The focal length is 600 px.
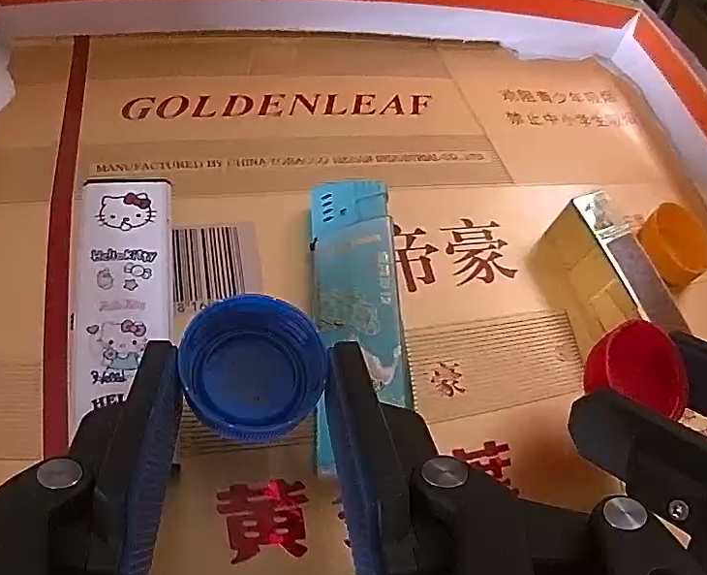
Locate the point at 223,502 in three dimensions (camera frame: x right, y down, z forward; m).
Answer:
(-0.029, 0.051, 0.132)

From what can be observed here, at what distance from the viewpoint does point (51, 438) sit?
0.415 feet

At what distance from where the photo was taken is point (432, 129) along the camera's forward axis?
212 mm

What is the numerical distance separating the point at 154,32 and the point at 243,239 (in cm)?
10.4

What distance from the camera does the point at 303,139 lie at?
0.20 meters

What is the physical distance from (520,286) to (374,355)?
2.44 inches

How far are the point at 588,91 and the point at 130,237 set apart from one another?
214mm

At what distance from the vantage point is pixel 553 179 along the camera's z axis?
213 mm

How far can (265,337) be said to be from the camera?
0.13 m

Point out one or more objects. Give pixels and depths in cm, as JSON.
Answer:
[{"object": "gold box", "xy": [599, 258], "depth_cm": 17.7}, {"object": "white Hello Kitty lighter", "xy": [121, 277], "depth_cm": 13.9}, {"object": "blue bottle cap", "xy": [255, 362], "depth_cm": 12.6}, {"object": "orange cap", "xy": [673, 240], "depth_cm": 20.3}, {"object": "teal lighter", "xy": [356, 287], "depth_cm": 15.5}]

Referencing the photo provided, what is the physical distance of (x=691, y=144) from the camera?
0.24 metres

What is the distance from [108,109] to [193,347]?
109mm

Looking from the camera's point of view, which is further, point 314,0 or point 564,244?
point 314,0

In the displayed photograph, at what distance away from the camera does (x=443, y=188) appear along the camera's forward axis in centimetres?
19.6

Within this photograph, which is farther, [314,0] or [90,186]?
[314,0]

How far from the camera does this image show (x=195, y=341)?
0.12 m

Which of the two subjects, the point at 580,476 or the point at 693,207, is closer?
the point at 580,476

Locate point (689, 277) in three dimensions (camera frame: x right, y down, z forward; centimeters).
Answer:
(12.4, 0.1, 19.6)
